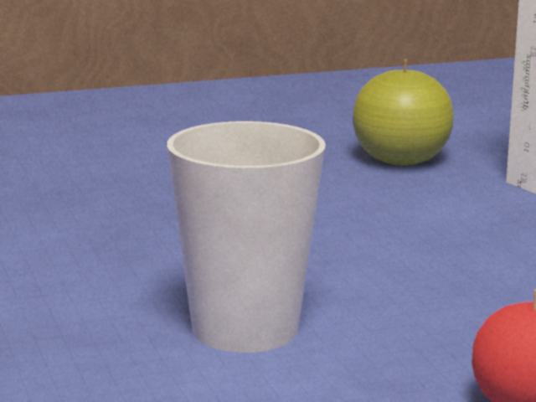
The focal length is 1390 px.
Prompt: Checking: how far is the cup at [245, 229] from my camera right now? [cm] A rough figure will do. Number only.
Response: 75

Prompt: From the camera, how far is the spot at pixel [236, 60]? [cm] A rough figure will do. Number only.
Response: 137

Prompt: What's the length of the vector from the spot at pixel [413, 126] to the cup at [245, 229]? [cm] A rough figure will do. Number only.
Response: 35

